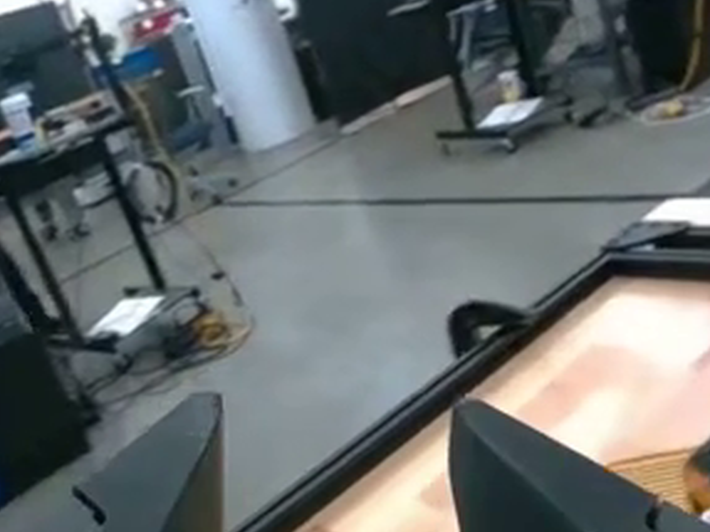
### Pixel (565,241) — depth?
Estimated at 117.9in.

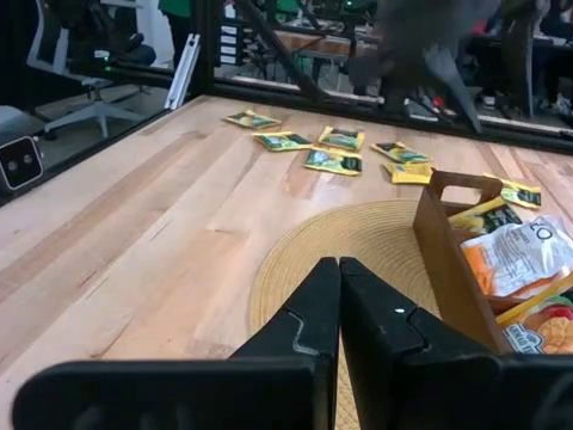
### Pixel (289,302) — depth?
Estimated at 3.0in.

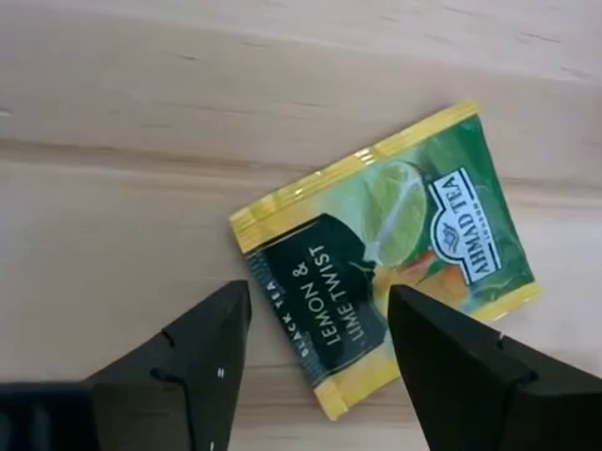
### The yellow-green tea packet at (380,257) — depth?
Estimated at 4.6in.

